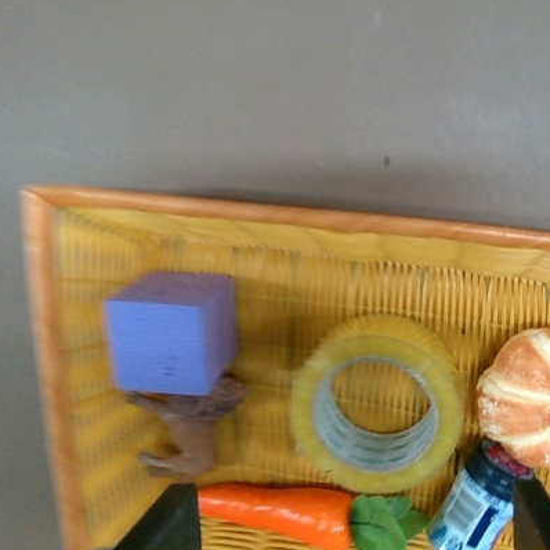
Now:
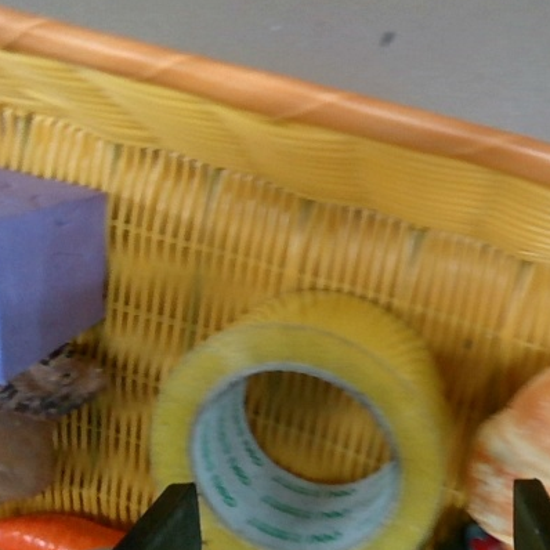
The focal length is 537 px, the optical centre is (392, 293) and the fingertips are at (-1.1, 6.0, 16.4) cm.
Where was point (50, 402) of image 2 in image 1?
[219, 407]
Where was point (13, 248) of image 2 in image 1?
[205, 318]
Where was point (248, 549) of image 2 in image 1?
[354, 471]
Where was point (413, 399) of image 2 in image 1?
[436, 366]
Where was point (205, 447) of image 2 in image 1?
[320, 416]
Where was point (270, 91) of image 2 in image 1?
[342, 221]
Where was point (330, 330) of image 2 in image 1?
[383, 334]
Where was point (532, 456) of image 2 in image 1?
[508, 387]
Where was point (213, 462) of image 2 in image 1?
[325, 424]
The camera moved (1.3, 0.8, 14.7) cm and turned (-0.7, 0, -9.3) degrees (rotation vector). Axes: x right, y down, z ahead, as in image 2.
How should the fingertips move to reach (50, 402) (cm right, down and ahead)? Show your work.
Same point in image 1: (219, 407)
Lens distortion: small
Without the rotation = (219, 407) rotated by (0.7, 0, 9.3) degrees = (204, 371)
Shift in x = 204 − 50 = 154 px
Pixels from centre = 204 − 392 = -188 px
Depth = (focal length × move right − pixels from centre × move ahead) ÷ shift = (537 × 1.3 − (-188) × 14.7) ÷ 154 = (698.1 − (-2763.6)) ÷ 154 = 3461.7 ÷ 154 = 22.5 cm
Right of the camera ≈ -14.5 cm
Down from the camera ≈ 4.6 cm
From the fingertips = (right, down, depth) − fingertips = (-14.5, 4.6, 22.5) − (-1.1, 6.0, 16.4) = (-13.4, -1.4, 6.1) cm
Would the fingertips close on that exact spot? no
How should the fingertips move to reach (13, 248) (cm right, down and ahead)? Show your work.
Same point in image 1: (205, 318)
Lens distortion: small
Without the rotation = (205, 318) rotated by (0.7, 0, 9.3) degrees = (204, 281)
Shift in x = 204 − 13 = 191 px
Pixels from centre = 204 − 392 = -188 px
Depth = (focal length × move right − pixels from centre × move ahead) ÷ shift = (537 × 1.3 − (-188) × 14.7) ÷ 191 = (698.1 − (-2763.6)) ÷ 191 = 3461.7 ÷ 191 = 18.1 cm
Right of the camera ≈ -13.0 cm
Down from the camera ≈ -1.6 cm
From the fingertips = (right, down, depth) − fingertips = (-13.0, -1.6, 18.1) − (-1.1, 6.0, 16.4) = (-11.9, -7.6, 1.7) cm
Would the fingertips close on that exact spot? no
